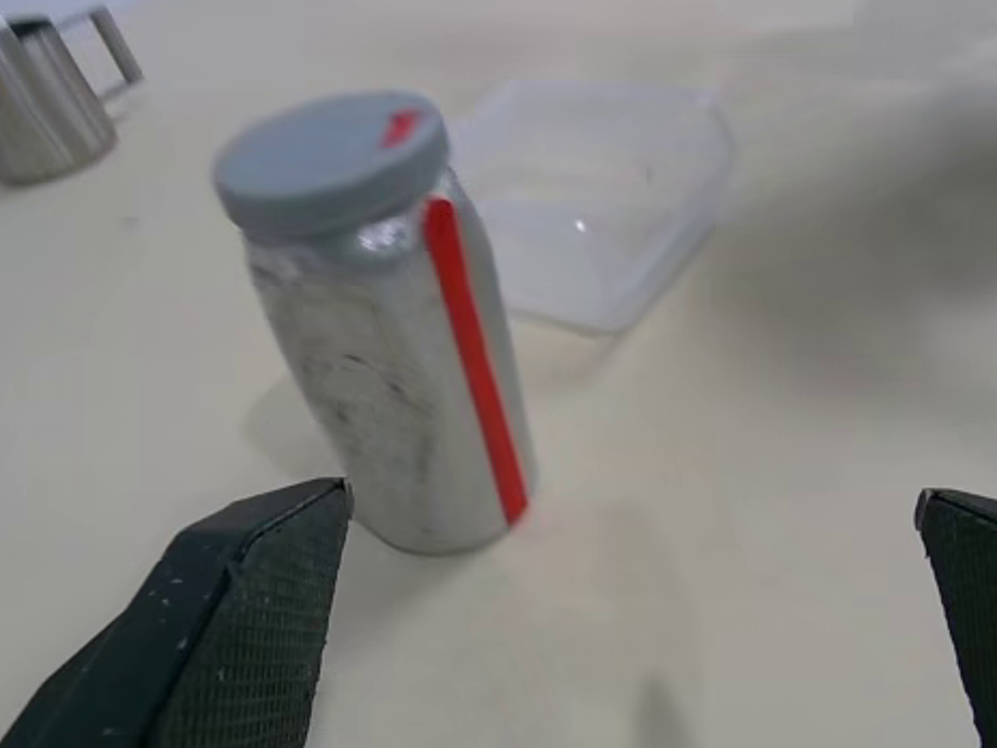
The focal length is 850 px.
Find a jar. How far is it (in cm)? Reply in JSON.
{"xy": [407, 342], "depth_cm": 19.6}
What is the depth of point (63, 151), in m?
0.488
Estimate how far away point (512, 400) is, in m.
0.228
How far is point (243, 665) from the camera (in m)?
0.071
